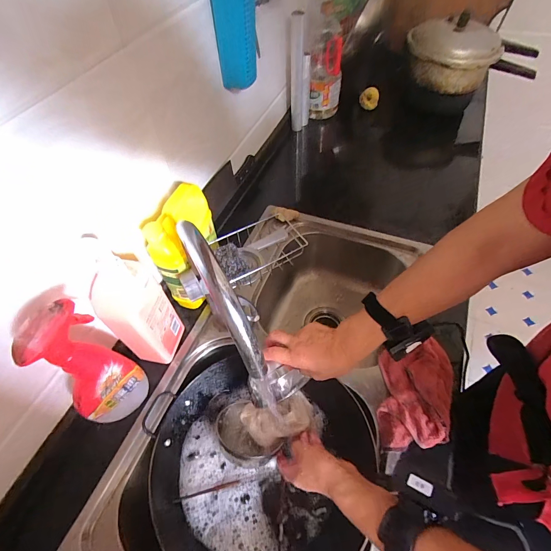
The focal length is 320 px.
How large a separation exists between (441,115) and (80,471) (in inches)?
50.58

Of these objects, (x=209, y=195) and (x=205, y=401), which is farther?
(x=209, y=195)

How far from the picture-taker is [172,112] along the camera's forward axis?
0.55 metres

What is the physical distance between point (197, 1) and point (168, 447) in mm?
719

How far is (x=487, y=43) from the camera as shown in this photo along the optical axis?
82.0cm

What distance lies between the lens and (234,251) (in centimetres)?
57.4

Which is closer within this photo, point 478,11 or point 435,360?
point 435,360

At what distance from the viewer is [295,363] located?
0.45 metres

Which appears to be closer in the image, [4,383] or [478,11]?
[4,383]

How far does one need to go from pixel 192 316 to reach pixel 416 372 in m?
0.43

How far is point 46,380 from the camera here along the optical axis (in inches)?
17.97

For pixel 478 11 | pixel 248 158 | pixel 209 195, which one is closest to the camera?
pixel 209 195

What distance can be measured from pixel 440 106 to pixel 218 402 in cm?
105.8

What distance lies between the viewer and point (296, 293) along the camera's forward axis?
2.695 ft

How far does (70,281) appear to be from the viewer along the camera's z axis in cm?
44.5

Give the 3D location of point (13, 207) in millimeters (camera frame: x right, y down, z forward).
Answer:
(-316, -82, 381)

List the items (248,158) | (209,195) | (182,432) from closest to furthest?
(182,432) → (209,195) → (248,158)

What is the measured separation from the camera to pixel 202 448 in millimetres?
543

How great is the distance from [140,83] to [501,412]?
0.71 meters

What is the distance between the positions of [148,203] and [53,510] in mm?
507

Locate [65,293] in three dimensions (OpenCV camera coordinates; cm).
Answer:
(-29.8, 2.6, 44.6)

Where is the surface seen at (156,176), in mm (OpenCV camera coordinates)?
(-214, -178, 573)

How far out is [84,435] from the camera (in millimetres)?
517
